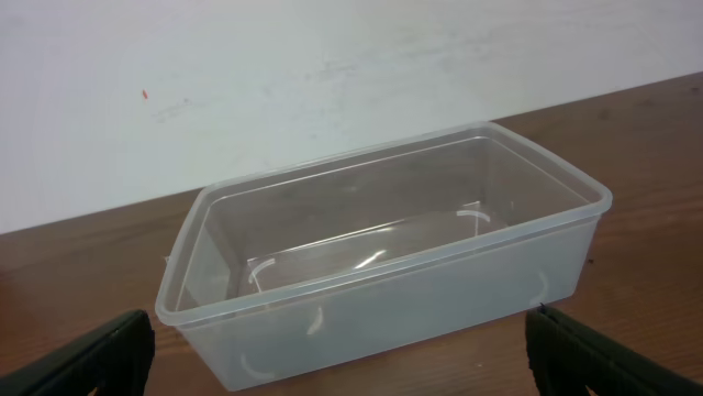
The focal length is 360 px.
Q: Can u tell how long the container is
(Unit: centimeters) Roughly is fine.
A: 31 centimeters, roughly.
Q: Report the depth value at the container. (Unit: centimeters) Roughly is fine.
A: That's 39 centimeters.
